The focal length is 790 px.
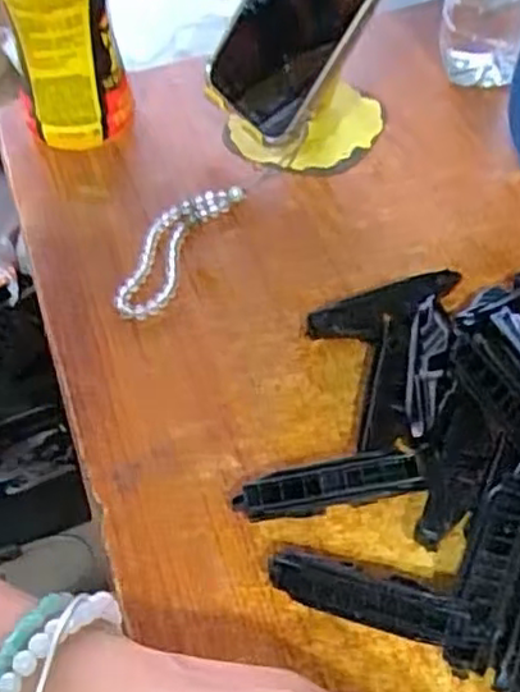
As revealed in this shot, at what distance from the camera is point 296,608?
31.6cm

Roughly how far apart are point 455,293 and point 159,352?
15.2 centimetres

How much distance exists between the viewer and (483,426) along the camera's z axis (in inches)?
13.70

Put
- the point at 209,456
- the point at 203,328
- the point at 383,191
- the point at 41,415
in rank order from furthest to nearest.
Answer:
the point at 41,415 → the point at 383,191 → the point at 203,328 → the point at 209,456

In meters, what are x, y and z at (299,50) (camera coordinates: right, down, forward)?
(0.026, -0.206, 0.574)

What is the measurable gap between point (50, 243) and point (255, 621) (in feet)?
0.819

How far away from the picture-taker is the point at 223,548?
33.2 cm

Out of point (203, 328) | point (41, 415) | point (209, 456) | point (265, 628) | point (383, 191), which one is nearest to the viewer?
point (265, 628)

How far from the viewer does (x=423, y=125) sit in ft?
1.684

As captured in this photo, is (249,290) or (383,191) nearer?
(249,290)

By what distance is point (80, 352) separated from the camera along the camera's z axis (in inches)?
15.70

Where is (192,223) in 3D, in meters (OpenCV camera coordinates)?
(-0.039, -0.069, 0.455)

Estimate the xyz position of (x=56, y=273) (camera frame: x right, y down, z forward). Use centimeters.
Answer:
(-11.2, -4.0, 43.1)

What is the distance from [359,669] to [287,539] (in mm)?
60

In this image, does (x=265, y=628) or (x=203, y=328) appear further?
(x=203, y=328)

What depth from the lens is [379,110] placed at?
1.678 ft

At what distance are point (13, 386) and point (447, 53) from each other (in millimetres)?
489

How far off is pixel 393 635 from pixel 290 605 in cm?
4.1

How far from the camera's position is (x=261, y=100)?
1.797 feet

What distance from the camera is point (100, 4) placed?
449mm

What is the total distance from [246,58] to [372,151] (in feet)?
0.473

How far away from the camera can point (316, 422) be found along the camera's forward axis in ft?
1.220

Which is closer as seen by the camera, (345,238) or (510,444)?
(510,444)
